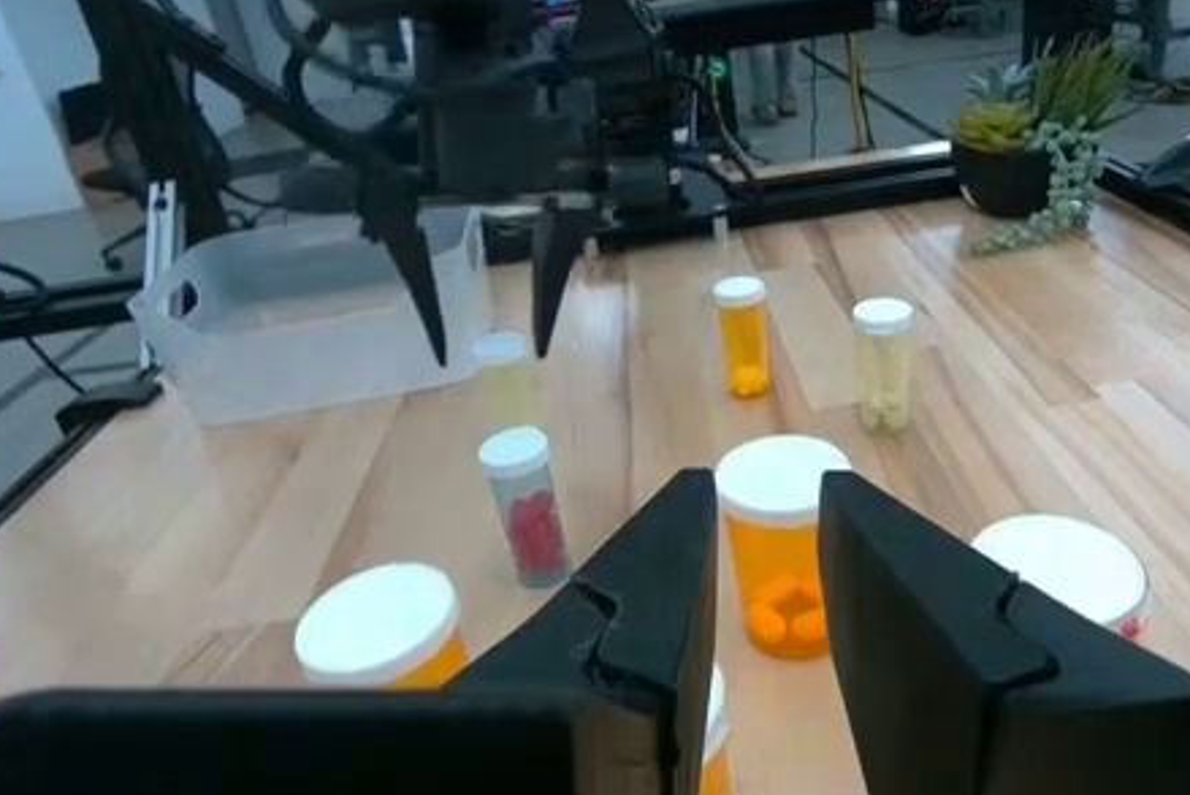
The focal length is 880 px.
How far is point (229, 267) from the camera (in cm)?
61.4
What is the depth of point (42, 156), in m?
3.810
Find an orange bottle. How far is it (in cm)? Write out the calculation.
Position in the image: (779, 571)
Endpoints: (783, 435), (783, 657)
Apparent span = 657 - 435 = 222 px
Actual span ~ 7.8 cm
Distance = focal length * actual span / apparent span = 880 * 7.8 / 222 = 30.9 cm
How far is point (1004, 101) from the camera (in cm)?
69.2
